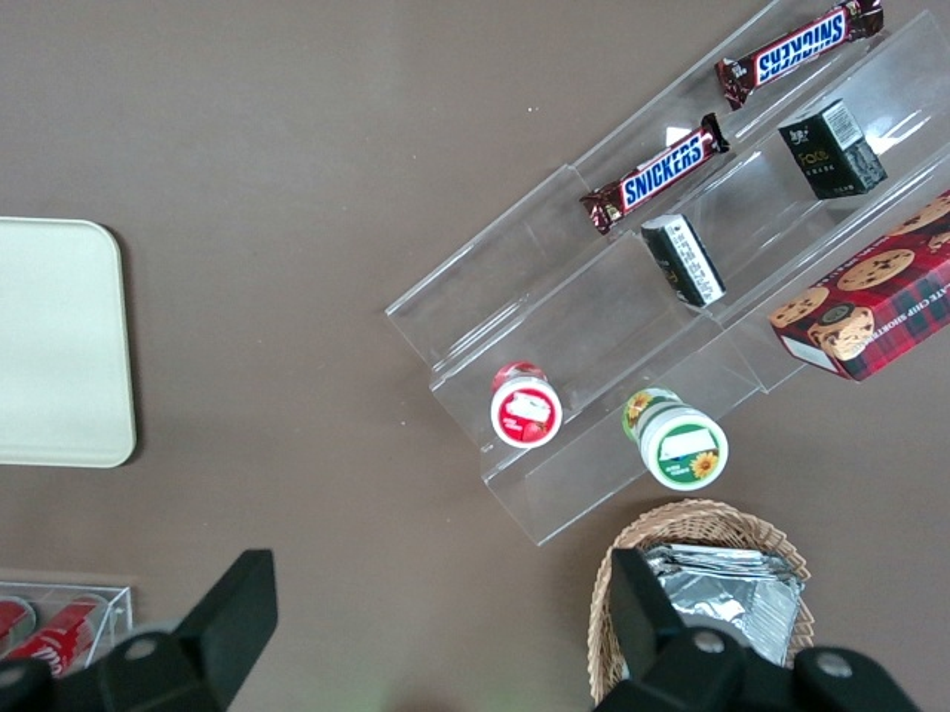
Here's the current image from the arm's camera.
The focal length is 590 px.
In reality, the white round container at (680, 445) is 48 millimeters wide.
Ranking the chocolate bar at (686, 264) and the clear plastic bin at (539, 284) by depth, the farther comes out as the clear plastic bin.
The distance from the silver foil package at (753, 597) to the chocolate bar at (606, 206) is 407 millimeters.
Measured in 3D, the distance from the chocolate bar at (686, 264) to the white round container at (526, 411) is 162 millimeters.
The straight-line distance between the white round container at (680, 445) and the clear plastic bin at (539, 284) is 264 millimeters.
